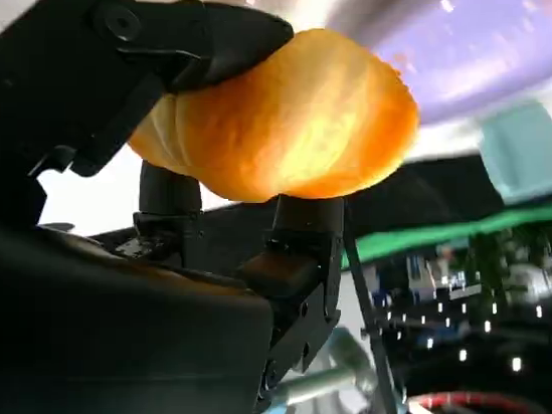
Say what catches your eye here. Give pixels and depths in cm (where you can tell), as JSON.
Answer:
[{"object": "plate", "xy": [498, 48], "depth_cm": 25.2}, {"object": "roll", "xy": [287, 118]}]

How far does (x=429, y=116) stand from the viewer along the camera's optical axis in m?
0.325

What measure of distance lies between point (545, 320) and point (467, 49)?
413.0cm

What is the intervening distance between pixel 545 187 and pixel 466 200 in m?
0.493

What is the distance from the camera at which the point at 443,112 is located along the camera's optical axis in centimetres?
32.2

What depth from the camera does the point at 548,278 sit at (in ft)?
11.261

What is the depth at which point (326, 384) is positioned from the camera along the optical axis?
47.14 inches

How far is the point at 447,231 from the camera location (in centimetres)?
88.6

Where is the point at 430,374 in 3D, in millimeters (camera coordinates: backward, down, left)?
(-4058, 1734, -1600)

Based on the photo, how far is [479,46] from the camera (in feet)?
0.804

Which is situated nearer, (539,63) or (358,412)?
(539,63)

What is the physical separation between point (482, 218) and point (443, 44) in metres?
0.737

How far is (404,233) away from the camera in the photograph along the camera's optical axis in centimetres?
87.2

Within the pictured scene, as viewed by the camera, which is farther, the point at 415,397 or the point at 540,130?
the point at 415,397

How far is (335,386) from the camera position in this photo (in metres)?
1.220

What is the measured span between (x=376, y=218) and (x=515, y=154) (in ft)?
1.498

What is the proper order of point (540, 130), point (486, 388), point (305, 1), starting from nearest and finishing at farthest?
1. point (305, 1)
2. point (540, 130)
3. point (486, 388)

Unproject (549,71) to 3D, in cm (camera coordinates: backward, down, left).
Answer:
(-28.6, -10.0, -20.2)
